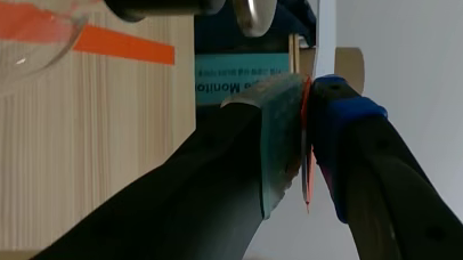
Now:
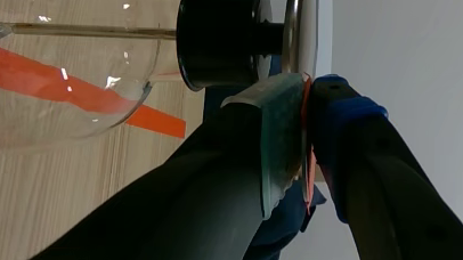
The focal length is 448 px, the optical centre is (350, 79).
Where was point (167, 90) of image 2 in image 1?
hidden
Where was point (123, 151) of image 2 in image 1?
[103, 80]
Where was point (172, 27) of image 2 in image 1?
out of view
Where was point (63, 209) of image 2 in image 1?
[37, 148]
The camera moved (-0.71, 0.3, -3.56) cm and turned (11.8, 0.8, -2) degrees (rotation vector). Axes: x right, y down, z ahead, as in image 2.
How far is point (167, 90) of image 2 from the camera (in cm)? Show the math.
Same point in image 1: hidden, so can't triangulate
Depth by eye: about 43.9 cm
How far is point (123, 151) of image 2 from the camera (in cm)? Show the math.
Same point in image 1: (103, 80)
Lens distortion: small
Without the rotation = (103, 80) rotated by (-11.8, -0.8, 2) degrees = (88, 165)
Shift in x = 88 - 123 = -35 px
Pixels from centre = 88 - 350 = -262 px
Depth = (focal length * move right - pixels from centre * move ahead) / shift = (448 * (-0.71) - (-262) * (-3.56)) / (-35) = (-318.08 - 932.72) / (-35) = -1250.8 / (-35) = 35.7 cm
